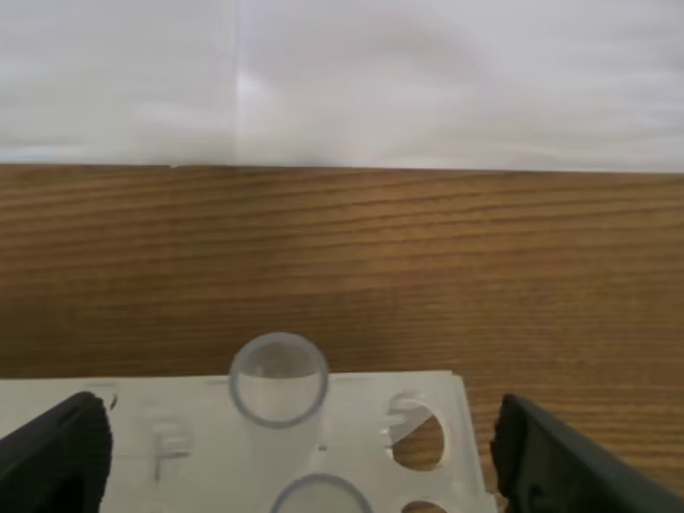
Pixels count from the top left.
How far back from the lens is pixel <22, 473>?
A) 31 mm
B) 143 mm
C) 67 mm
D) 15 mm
C) 67 mm

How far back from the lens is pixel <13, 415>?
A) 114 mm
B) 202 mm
A) 114 mm

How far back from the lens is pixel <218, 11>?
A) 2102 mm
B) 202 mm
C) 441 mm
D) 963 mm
B) 202 mm

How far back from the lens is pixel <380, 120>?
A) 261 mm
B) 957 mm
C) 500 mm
A) 261 mm

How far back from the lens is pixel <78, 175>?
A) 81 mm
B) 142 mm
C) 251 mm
C) 251 mm

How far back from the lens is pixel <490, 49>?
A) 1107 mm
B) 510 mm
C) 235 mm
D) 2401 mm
C) 235 mm

